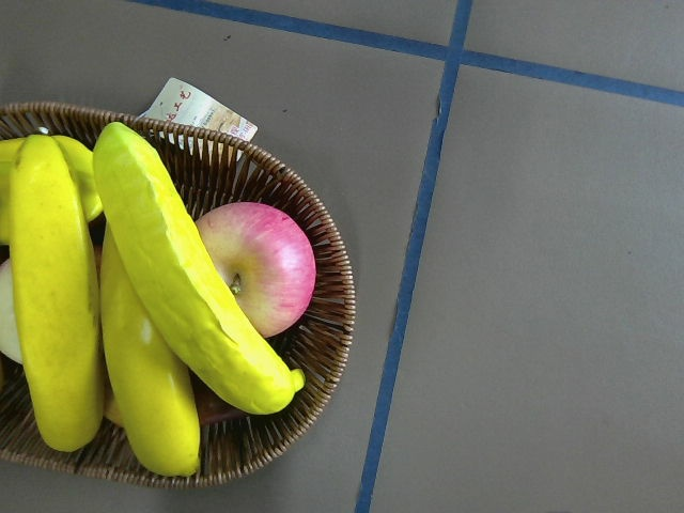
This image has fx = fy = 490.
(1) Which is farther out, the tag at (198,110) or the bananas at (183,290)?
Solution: the tag
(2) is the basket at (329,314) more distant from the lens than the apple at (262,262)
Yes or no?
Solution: yes
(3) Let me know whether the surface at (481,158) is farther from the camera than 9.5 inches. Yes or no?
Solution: yes
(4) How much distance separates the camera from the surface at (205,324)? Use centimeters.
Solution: about 23.6 centimeters
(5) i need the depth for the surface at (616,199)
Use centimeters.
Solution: about 34.6 centimeters
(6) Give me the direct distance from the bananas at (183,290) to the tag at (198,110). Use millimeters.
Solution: about 159 millimeters
